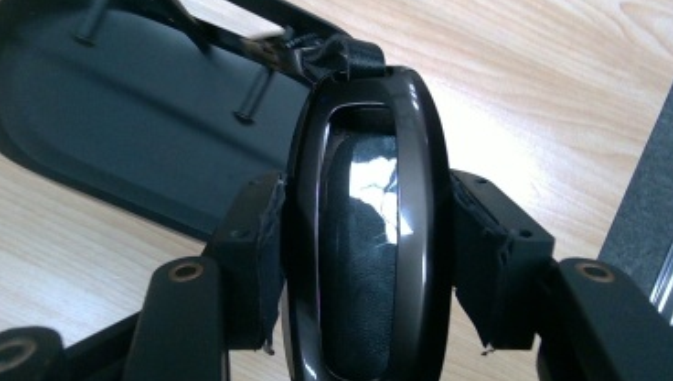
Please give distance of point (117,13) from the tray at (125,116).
Approx. 8.6 cm.

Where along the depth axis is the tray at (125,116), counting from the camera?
Approx. 31.9 cm.

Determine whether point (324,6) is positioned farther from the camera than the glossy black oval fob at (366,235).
Yes.

